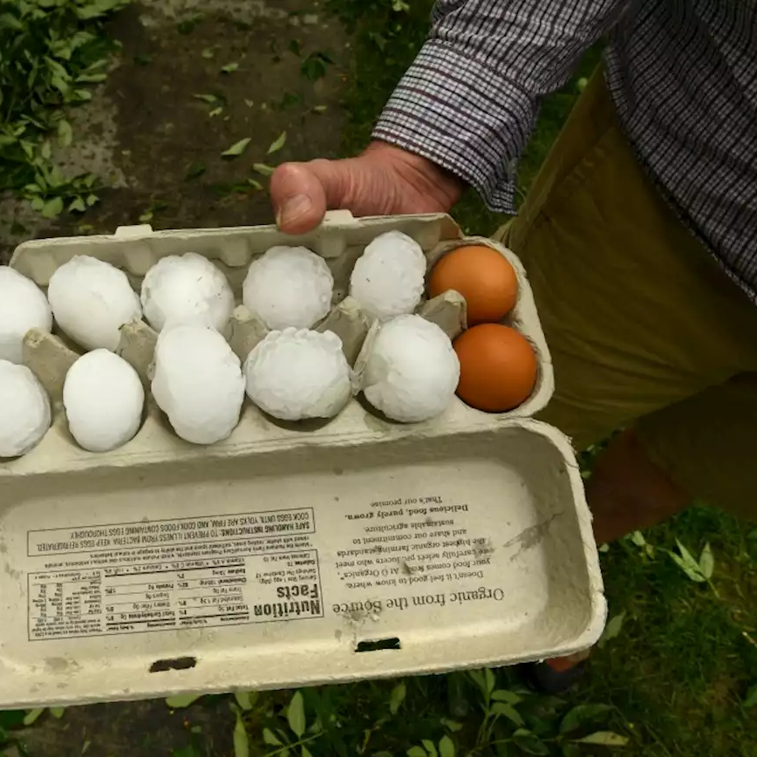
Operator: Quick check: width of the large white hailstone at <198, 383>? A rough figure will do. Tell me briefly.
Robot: I'd estimate 4 centimetres.
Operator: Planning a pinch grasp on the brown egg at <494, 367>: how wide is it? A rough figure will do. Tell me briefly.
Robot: About 4 centimetres.
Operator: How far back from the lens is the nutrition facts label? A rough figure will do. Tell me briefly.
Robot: The nutrition facts label sits about 54 centimetres away.
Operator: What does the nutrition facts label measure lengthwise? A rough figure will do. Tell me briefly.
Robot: Around 14 centimetres, longest side.
